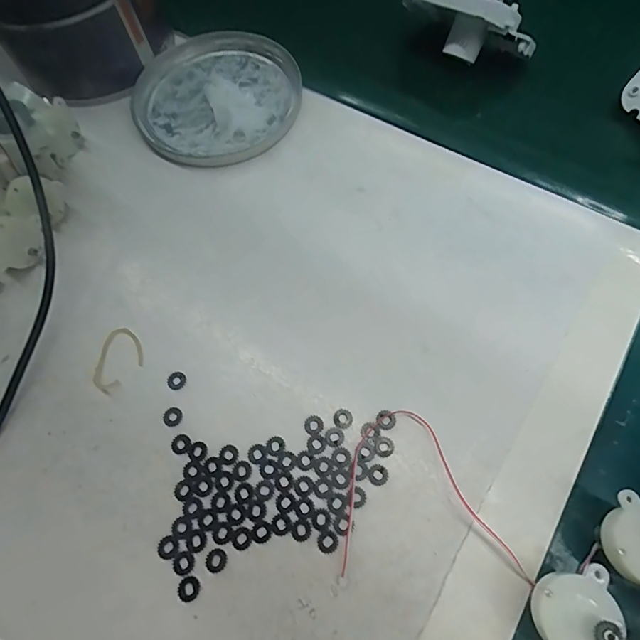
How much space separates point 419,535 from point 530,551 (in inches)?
2.09

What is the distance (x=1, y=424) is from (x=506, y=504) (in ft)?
0.921

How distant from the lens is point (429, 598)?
0.197 metres

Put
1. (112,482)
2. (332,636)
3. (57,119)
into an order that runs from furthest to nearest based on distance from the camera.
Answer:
1. (57,119)
2. (112,482)
3. (332,636)

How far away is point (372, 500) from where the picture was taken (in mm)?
214

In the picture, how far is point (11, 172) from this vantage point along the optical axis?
0.263m

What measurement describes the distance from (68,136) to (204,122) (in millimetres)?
95

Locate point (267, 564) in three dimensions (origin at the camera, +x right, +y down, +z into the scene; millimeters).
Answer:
(-26, 121, 205)

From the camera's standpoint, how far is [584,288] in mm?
253

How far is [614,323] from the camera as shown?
0.244 m

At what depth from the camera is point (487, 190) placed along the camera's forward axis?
290 mm

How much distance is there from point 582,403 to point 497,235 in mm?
116

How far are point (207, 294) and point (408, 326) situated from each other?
134mm

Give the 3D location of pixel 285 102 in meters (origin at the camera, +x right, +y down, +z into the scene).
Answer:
(-0.027, -0.171, 0.326)

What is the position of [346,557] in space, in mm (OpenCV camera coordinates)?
(13, 117, 204)

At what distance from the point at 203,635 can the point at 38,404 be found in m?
0.153

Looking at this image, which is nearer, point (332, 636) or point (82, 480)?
point (332, 636)

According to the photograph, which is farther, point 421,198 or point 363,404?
point 421,198

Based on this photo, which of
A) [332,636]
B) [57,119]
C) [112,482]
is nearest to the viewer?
[332,636]

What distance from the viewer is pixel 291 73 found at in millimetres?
333

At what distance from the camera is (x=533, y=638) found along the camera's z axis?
19.0cm

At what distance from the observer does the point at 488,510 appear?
21.0cm

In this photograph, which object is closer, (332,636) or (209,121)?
(332,636)
